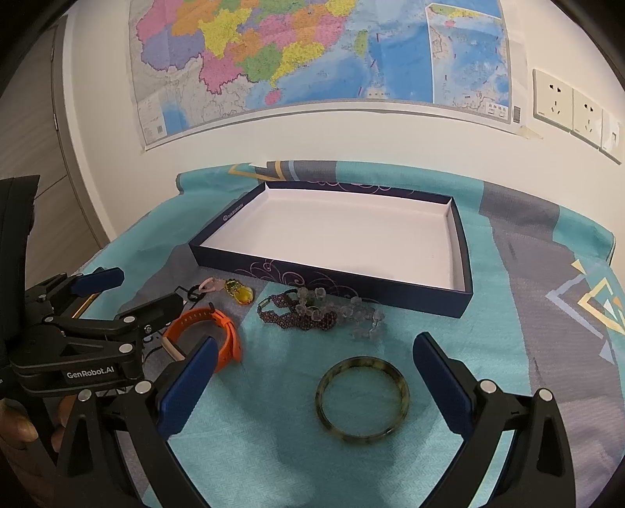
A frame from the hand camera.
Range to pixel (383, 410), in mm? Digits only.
133
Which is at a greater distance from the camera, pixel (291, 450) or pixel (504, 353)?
pixel (504, 353)
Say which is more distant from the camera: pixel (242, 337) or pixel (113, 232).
pixel (113, 232)
